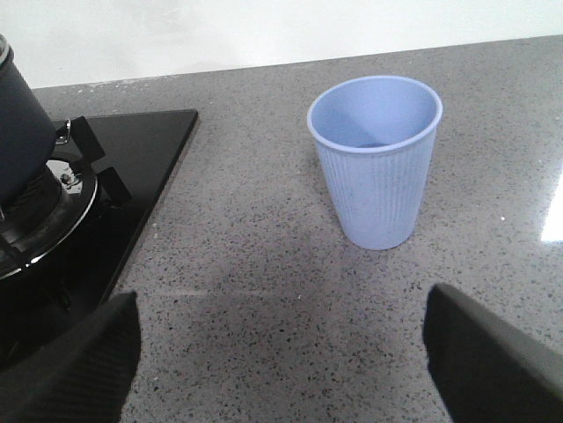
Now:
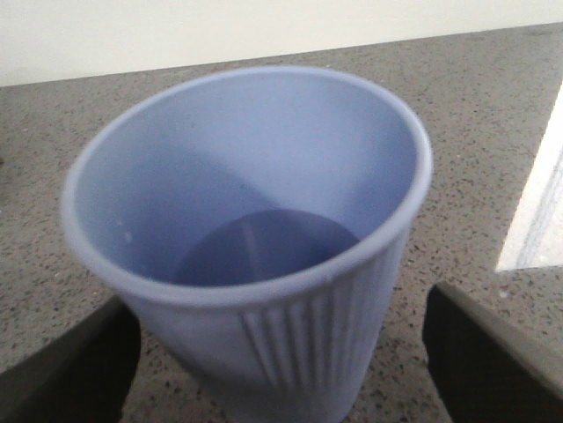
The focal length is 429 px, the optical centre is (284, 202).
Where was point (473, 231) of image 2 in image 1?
[488, 167]
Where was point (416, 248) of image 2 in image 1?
[453, 174]
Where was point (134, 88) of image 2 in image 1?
[276, 76]
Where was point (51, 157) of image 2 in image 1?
[232, 119]
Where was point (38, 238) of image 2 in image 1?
[236, 162]
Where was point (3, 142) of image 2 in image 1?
[199, 109]
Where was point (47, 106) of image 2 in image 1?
[221, 87]
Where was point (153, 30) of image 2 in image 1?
[290, 37]
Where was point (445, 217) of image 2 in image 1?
[473, 159]
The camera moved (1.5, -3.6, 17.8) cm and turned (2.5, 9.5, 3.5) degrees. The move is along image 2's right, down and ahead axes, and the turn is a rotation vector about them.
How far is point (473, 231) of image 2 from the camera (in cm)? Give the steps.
Match in image 1: (488, 167)
Lens distortion: small
Corrected for the turn = (488, 167) rotated by (-2.5, -9.5, -3.5) degrees = (404, 178)
Shift in x = 404 - 473 = -69 px
Pixels from centre = 404 - 284 = 120 px
Depth = (focal length × move right - pixels from centre × move ahead) / shift = (429 × 1.5 - 120 × 17.8) / (-69) = (643.5 - 2136) / (-69) = -1492.5 / (-69) = 21.6 cm
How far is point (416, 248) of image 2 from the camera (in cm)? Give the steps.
Match in image 1: (453, 174)
Lens distortion: small
Corrected for the turn = (453, 174) rotated by (-2.5, -9.5, -3.5) degrees = (374, 186)
Shift in y = 186 - 248 = -62 px
Pixels from centre = 186 - 202 = -16 px
Depth = (focal length × move down - pixels from centre × move ahead) / shift = (429 × (-3.6) - (-16) × 17.8) / (-62) = (-1544.4 - (-284.8)) / (-62) = -1259.6 / (-62) = 20.3 cm
